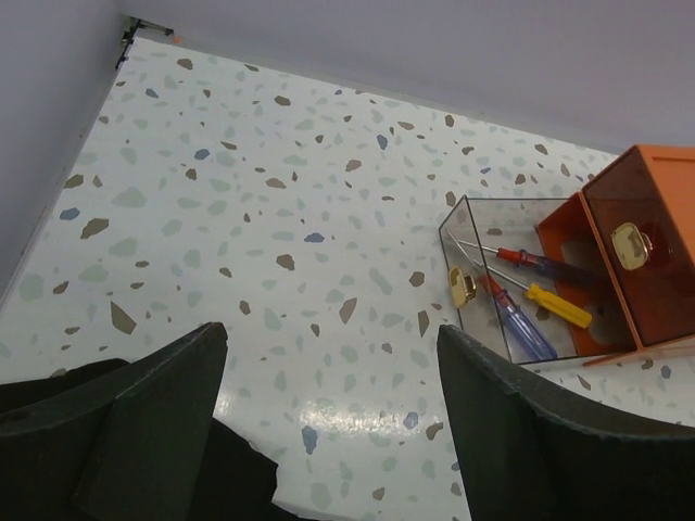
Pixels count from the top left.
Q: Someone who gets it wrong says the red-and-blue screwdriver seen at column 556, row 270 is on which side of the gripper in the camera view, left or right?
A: Left.
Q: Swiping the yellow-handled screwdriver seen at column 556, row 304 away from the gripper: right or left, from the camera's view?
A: Right.
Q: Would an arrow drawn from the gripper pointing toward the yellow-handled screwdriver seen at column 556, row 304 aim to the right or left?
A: Right.
